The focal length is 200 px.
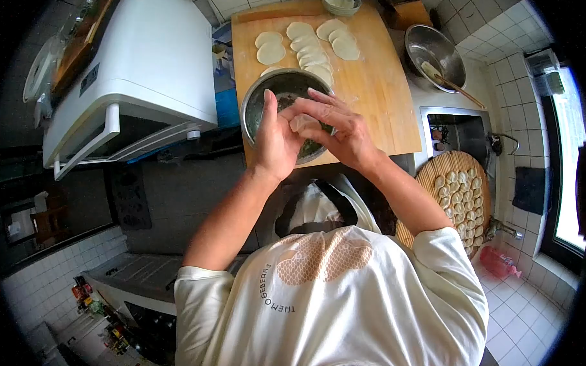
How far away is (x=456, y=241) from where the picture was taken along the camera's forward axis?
0.24 meters

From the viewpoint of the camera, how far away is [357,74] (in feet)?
1.51

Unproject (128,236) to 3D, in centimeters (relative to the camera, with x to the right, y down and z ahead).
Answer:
(-190.9, 59.5, 163.9)

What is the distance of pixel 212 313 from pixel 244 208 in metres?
0.15

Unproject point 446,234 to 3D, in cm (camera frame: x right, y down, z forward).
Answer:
(26.1, 8.3, 25.1)

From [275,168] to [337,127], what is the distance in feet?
0.33

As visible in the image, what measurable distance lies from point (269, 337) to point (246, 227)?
164mm

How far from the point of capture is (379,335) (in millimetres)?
148

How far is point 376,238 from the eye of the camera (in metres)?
0.27

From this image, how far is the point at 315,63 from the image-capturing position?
1.488ft

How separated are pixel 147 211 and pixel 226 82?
1772 millimetres

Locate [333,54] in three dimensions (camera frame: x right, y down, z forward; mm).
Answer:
(112, -355, 453)

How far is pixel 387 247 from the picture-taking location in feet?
0.81

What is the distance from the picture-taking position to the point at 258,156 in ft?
0.80

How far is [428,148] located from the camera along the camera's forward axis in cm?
54.6

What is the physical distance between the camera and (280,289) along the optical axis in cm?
21.9

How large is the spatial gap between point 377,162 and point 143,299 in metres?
1.45

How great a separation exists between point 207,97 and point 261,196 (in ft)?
1.07
